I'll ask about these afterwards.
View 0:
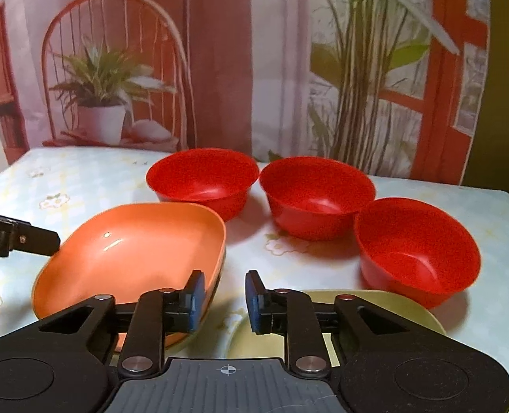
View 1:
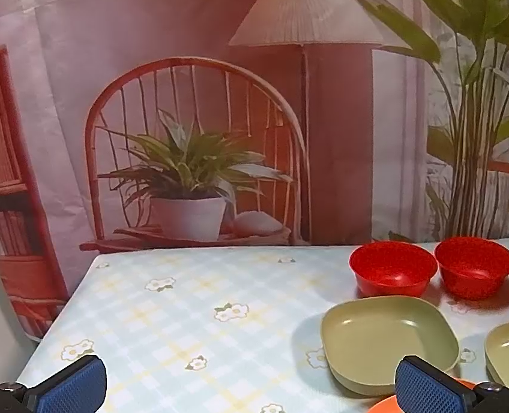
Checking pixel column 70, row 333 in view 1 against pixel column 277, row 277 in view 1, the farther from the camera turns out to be pixel column 277, row 277 in view 1.
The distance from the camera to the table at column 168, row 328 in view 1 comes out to 21.6 in.
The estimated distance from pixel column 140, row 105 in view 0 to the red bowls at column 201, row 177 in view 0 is 11.9 in.
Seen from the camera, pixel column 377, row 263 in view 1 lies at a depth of 23.4 in.
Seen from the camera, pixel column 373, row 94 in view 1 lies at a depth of 26.8 in.
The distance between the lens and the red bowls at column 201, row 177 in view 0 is 14.1 in.
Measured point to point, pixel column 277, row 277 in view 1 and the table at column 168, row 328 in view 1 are 6.9 in apart.
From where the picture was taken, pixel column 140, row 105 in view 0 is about 21.5 in away.
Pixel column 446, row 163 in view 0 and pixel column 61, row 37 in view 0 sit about 33.2 in from each other.
